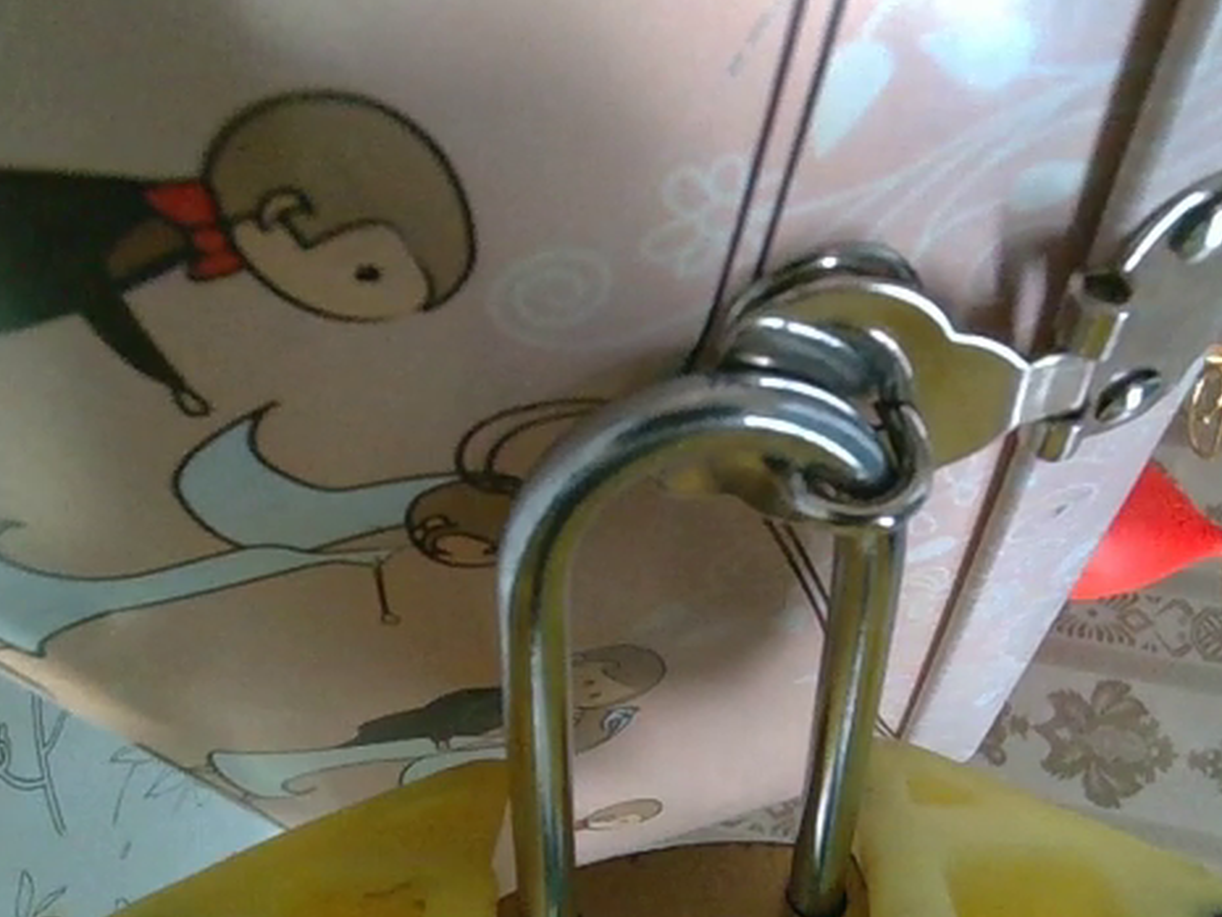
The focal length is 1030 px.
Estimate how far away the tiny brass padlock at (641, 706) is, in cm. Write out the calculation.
True size ≈ 2.6 cm
Edges: (507, 706), (875, 708)
Size in the image = √((875 - 507)² + (708 - 706)²) = 368 px
Distance = focal length × true size / size in the image = 1030 × 2.6 / 368 = 7.3 cm
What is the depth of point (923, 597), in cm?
9.3
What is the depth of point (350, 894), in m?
0.071
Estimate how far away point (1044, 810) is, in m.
0.077
